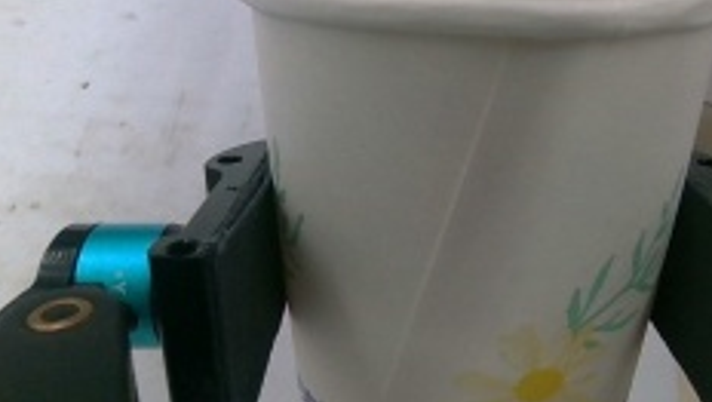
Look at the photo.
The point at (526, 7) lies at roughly 60mm from the camera.
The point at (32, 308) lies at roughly 71mm from the camera.
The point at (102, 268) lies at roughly 78mm from the camera.
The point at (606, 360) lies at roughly 86mm from the camera.
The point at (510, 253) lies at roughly 73mm from the camera.
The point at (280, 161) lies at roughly 84mm from the camera.
